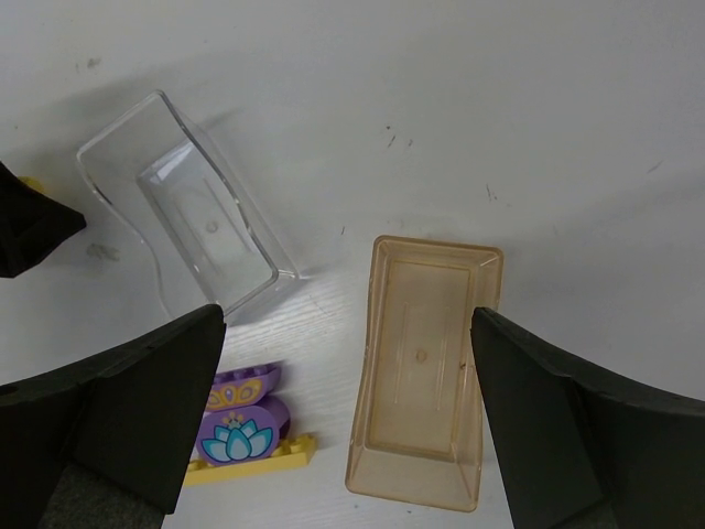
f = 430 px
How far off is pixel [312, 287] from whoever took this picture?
Roughly 0.341 m.

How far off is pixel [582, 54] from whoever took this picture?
Roughly 0.332 m.

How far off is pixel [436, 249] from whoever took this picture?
Roughly 0.282 m.

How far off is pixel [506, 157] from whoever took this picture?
Roughly 0.332 m.

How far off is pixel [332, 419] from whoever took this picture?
Roughly 0.332 m.

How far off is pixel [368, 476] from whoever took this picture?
Roughly 0.278 m.

